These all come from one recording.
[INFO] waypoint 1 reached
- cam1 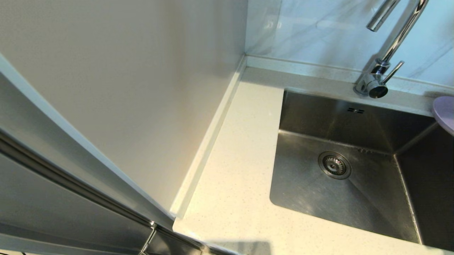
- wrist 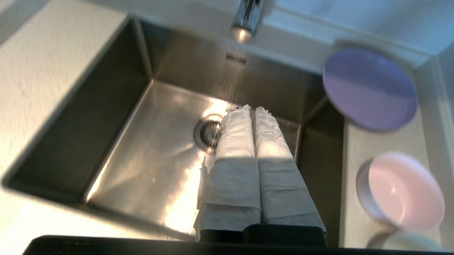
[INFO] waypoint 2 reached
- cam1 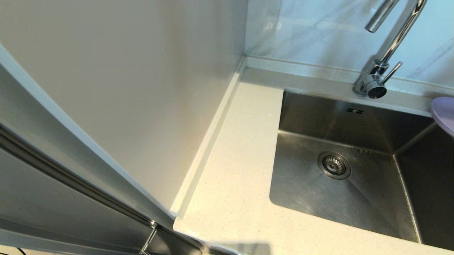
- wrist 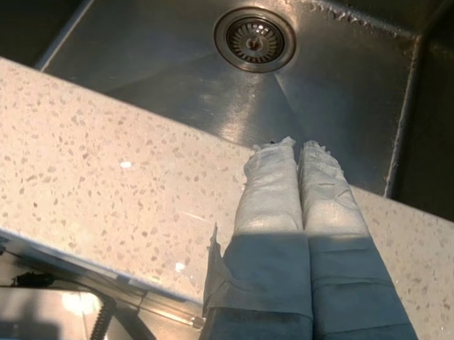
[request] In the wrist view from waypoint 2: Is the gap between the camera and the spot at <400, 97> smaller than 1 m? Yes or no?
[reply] yes
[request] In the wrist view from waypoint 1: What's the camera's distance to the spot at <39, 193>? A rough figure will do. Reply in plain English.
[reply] The spot at <39, 193> has a depth from the camera of 0.34 m.
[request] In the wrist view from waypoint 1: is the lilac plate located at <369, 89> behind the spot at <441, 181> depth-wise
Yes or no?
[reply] yes
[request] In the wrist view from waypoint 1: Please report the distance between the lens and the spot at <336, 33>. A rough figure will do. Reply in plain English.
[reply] The distance from the camera to the spot at <336, 33> is 0.52 m.
